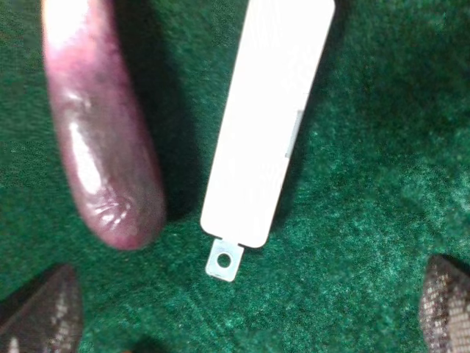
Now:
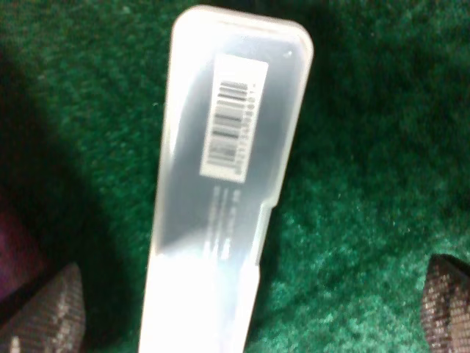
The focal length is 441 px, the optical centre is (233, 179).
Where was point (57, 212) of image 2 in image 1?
[163, 114]
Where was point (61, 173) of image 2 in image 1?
[170, 87]
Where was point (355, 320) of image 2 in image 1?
[355, 218]
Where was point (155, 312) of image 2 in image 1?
[216, 183]
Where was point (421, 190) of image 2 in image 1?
[405, 117]
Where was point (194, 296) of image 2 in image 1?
[242, 173]
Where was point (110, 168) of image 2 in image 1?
[200, 86]
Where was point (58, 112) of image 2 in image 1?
[175, 46]
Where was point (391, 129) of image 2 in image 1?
[386, 70]
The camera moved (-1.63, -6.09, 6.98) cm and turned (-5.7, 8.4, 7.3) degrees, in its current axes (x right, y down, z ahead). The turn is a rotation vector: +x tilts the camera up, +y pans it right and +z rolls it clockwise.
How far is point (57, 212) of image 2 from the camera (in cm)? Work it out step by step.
Same point in image 1: (163, 114)
Lens distortion: small
With the camera's turn undone = (163, 114) rotated by (5.7, -8.4, -7.3) degrees = (82, 79)
Shift in y = 79 - 212 = -133 px
Pixels from centre = 79 - 179 = -100 px
Depth = (focal length × move down - pixels from centre × move ahead) / shift = (441 × (-6.09) - (-100) × 6.98) / (-133) = (-2685.69 - (-698)) / (-133) = -1987.69 / (-133) = 14.9 cm
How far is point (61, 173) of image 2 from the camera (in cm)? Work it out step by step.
Same point in image 1: (170, 87)
Lens distortion: small
With the camera's turn undone = (170, 87) rotated by (5.7, -8.4, -7.3) degrees = (85, 50)
Shift in y = 50 - 173 = -123 px
Pixels from centre = 50 - 179 = -129 px
Depth = (focal length × move down - pixels from centre × move ahead) / shift = (441 × (-6.09) - (-129) × 6.98) / (-123) = (-2685.69 - (-900.42)) / (-123) = -1785.27 / (-123) = 14.5 cm
